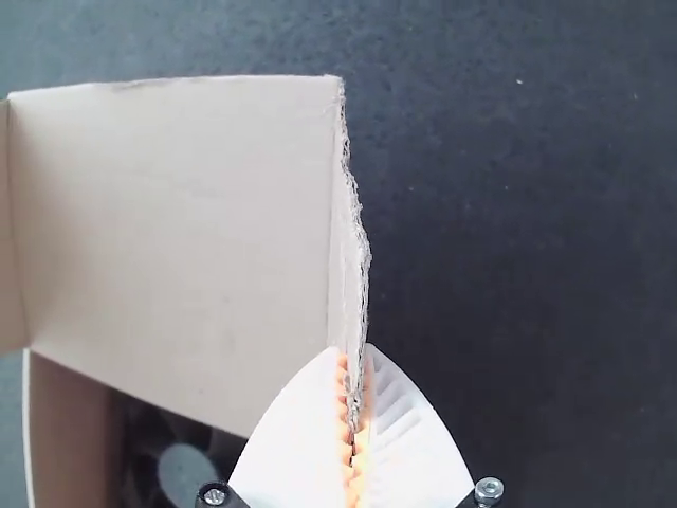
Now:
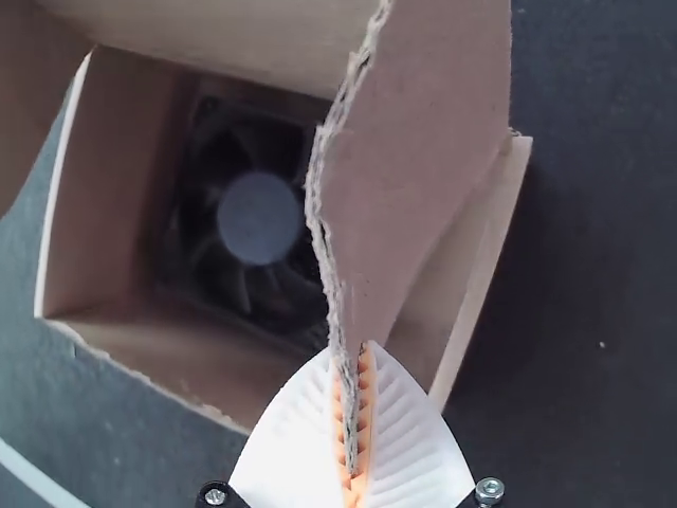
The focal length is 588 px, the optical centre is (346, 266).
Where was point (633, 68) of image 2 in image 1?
[506, 304]
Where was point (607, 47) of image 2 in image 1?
[479, 288]
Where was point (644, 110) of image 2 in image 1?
[520, 346]
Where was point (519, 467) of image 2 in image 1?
out of view
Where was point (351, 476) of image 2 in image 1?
moved
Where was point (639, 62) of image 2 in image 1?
[513, 296]
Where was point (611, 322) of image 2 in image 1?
out of view
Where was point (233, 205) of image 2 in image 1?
[168, 470]
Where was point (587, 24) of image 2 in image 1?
[458, 268]
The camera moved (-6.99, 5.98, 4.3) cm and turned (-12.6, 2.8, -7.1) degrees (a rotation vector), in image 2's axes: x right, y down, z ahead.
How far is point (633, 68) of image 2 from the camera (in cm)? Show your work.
In image 1: (506, 304)
Lens distortion: too large to triangulate
Estimated depth ≈ 22.4 cm
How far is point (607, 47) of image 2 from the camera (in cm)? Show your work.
In image 1: (479, 288)
Lens distortion: too large to triangulate
Estimated depth ≈ 22.7 cm
